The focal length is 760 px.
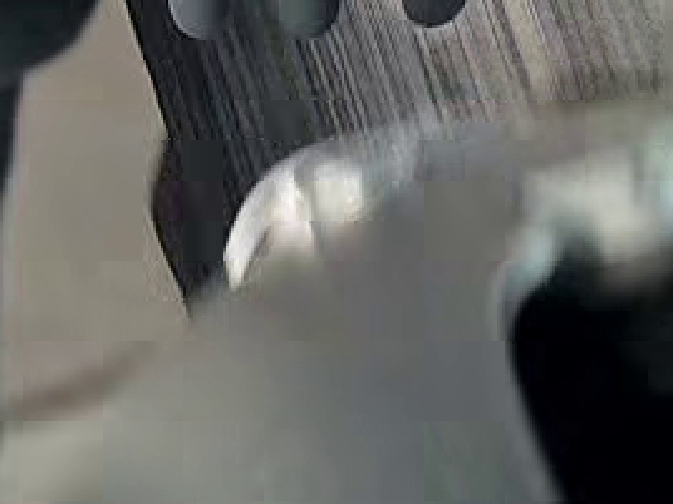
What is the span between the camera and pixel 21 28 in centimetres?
6.1

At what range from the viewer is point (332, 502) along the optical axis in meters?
0.138

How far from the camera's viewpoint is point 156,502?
0.433ft

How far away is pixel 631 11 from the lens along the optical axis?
0.695 metres
